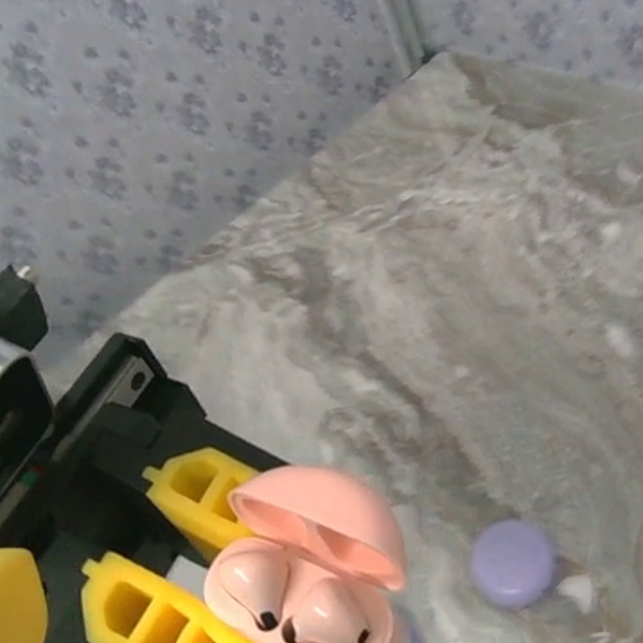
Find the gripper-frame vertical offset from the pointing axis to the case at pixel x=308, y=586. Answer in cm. The up/down offset of the case at pixel x=308, y=586 from the tool axis, in the end effector's frame, is 5.4 centimetres down.
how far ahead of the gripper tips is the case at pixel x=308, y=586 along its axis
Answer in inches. For the fingertips to be even with the case at pixel x=308, y=586, the arm must advance 1.9 inches.
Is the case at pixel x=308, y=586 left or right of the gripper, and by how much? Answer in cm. To be in line with the case at pixel x=308, y=586, the fingertips should slide 1.4 centimetres to the left.
